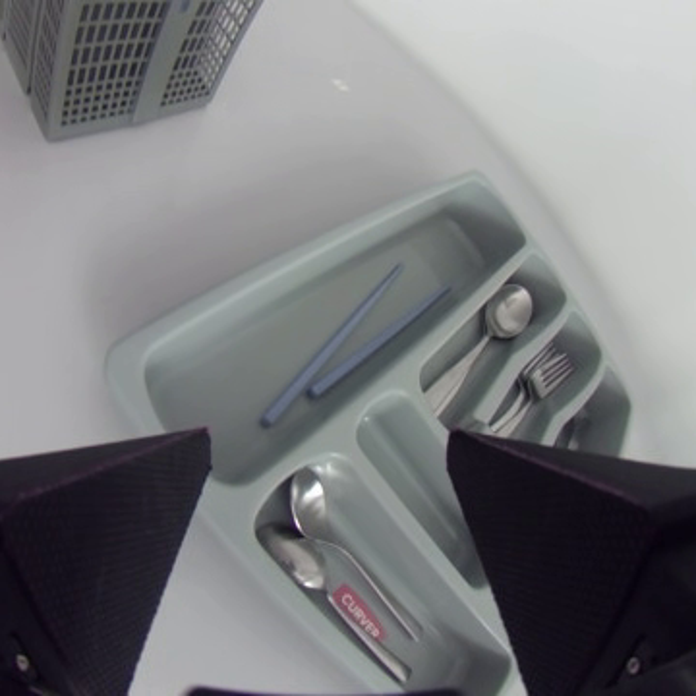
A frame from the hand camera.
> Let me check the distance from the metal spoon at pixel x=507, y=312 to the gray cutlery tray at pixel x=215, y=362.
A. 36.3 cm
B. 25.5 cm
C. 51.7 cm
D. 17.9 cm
B
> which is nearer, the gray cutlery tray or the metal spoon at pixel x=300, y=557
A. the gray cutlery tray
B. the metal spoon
B
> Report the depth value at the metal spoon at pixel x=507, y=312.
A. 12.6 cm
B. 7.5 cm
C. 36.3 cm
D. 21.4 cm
C
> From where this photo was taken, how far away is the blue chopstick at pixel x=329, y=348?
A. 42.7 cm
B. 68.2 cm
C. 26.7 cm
C
